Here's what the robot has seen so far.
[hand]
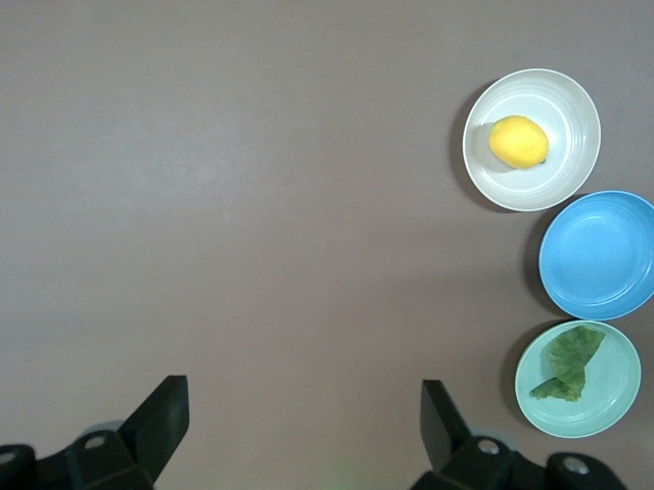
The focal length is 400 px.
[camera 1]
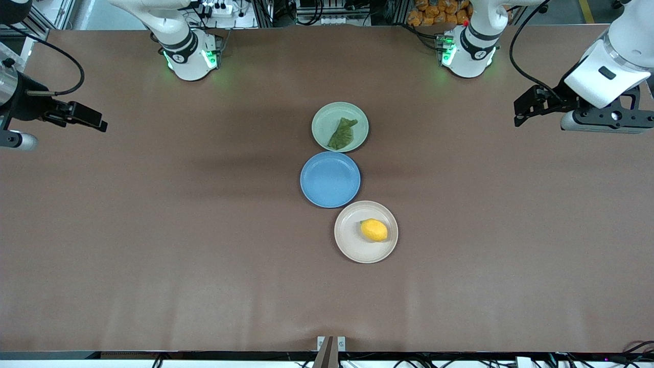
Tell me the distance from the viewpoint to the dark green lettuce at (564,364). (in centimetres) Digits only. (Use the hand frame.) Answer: 62.3
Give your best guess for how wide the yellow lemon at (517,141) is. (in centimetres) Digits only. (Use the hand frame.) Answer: 8.0
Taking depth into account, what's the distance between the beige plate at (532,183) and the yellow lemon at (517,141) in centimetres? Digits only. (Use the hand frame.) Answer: 9.2
